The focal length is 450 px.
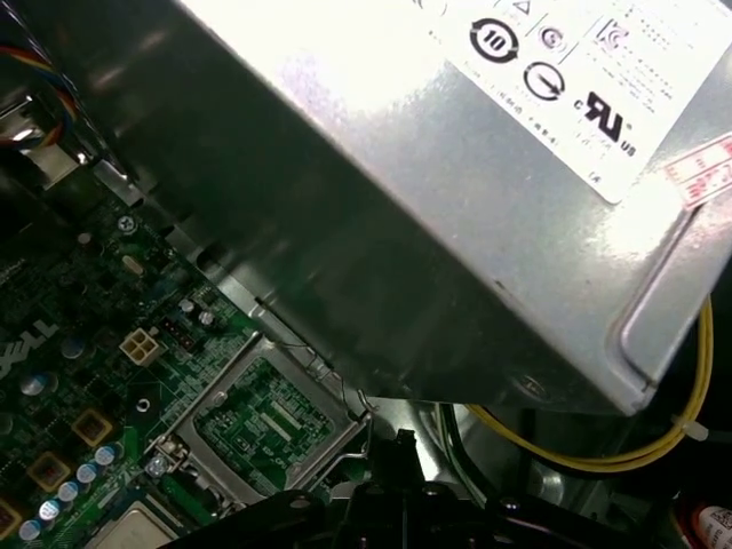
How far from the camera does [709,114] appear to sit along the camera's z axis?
2.48 inches

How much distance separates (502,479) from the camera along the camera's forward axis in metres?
0.198

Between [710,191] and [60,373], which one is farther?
[60,373]

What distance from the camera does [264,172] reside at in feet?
0.238

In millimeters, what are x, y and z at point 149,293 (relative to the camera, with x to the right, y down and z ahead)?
(-86, 5, 177)

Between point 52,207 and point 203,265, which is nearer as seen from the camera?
point 52,207

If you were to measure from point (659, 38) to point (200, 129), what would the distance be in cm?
7.3

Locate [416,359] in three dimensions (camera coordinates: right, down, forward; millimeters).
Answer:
(10, 16, 93)

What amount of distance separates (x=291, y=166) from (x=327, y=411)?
136 mm

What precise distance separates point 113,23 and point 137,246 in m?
0.126

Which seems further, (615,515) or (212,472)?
(615,515)

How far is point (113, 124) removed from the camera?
0.416ft

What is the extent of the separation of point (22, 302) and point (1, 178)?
0.157ft

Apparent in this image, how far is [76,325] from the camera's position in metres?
0.169

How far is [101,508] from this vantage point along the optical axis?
0.510 feet

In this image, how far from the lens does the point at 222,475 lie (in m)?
0.166

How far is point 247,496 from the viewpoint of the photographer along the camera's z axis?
0.165 metres

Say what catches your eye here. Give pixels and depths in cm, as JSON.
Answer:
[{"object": "white label", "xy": [583, 80], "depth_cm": 6.0}]
